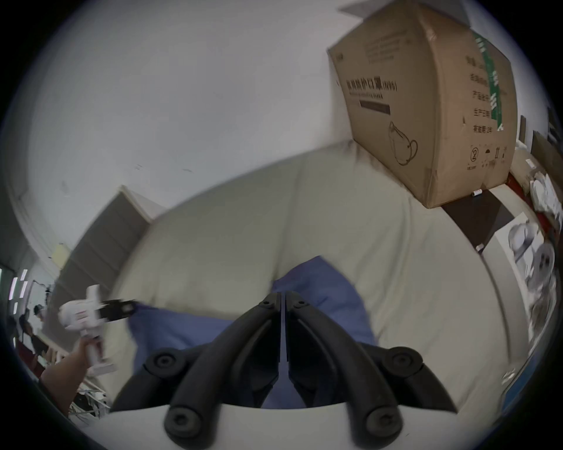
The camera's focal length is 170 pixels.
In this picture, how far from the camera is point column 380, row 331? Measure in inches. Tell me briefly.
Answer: Point column 380, row 331 appears at a camera distance of 7.7 in.
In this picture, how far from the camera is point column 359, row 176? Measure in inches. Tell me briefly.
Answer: Point column 359, row 176 appears at a camera distance of 19.4 in.
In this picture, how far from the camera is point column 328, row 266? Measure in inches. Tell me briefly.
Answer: Point column 328, row 266 appears at a camera distance of 12.5 in.
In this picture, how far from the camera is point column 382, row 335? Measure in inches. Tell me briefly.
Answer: Point column 382, row 335 appears at a camera distance of 7.5 in.
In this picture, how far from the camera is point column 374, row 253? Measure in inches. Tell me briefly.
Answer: Point column 374, row 253 appears at a camera distance of 11.7 in.
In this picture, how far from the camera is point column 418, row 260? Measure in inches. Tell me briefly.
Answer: Point column 418, row 260 appears at a camera distance of 9.6 in.
